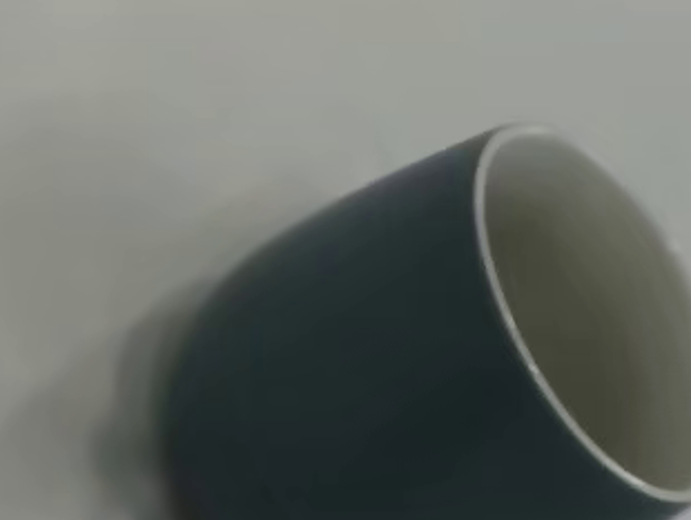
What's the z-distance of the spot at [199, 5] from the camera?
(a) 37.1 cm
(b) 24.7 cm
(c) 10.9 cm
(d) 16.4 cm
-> a
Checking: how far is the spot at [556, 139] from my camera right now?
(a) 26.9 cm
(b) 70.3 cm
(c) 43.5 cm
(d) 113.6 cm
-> a
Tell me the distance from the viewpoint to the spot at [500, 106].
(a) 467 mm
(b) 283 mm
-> a
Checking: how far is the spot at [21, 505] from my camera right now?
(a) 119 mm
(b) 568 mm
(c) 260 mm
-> c
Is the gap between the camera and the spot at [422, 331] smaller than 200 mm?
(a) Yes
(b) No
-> b
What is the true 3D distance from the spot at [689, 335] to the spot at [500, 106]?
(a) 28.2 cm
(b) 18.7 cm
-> b
